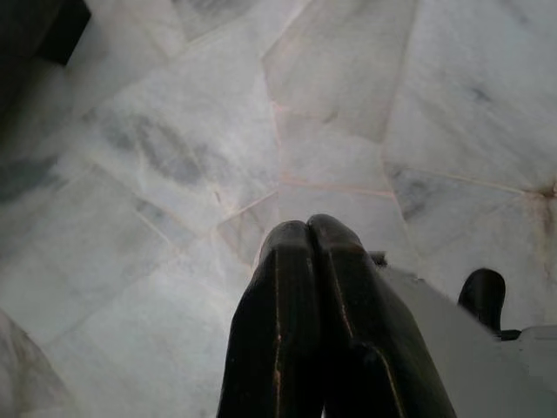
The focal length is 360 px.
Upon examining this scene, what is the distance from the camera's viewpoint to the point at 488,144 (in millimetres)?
646

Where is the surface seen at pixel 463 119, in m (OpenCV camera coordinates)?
(0.336, -0.166, 0.651)

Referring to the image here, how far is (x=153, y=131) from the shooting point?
27.17 inches

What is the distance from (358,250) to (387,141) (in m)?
0.623

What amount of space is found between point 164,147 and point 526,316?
2.432 feet

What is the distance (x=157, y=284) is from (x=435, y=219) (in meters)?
0.537

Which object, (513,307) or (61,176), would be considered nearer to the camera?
(513,307)

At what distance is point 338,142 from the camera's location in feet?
2.166

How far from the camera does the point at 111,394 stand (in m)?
0.681

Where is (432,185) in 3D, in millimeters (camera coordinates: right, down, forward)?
(278, -45, 648)

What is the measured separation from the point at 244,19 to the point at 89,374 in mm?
754

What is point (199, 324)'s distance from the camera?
26.42 inches

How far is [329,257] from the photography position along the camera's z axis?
7.0 centimetres

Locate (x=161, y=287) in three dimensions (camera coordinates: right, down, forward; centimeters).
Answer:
(-23.1, 15.1, 67.7)

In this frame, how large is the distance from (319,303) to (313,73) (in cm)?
66.7

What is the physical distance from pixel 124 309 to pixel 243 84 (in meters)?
0.491

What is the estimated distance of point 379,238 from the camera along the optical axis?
25.53 inches

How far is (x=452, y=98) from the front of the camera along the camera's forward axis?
653 millimetres

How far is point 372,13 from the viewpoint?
66.7 centimetres
